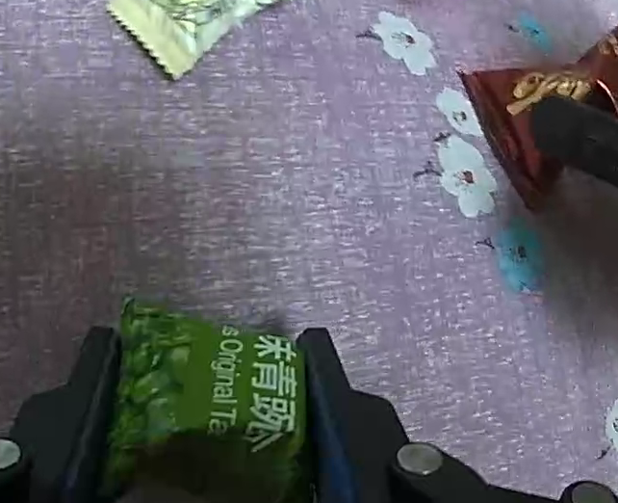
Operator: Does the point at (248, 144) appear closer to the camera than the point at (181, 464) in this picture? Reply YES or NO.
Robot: NO
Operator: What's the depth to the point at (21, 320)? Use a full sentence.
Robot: From the lens, the point at (21, 320) is about 0.121 m away.
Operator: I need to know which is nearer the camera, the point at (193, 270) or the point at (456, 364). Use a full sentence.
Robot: Of the point at (193, 270) and the point at (456, 364), the lower depth value goes to the point at (193, 270).
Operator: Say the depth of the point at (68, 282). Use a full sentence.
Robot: The distance between the lens and the point at (68, 282) is 0.128 m.
